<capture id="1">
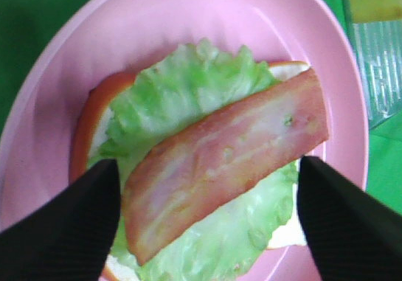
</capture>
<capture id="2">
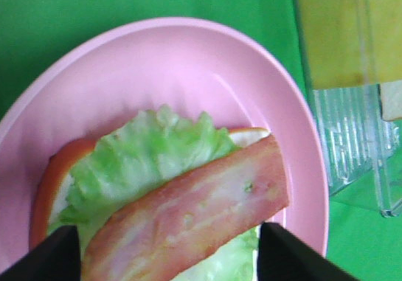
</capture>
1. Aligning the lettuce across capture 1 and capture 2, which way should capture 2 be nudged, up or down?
Up.
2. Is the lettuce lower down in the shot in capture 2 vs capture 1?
Yes.
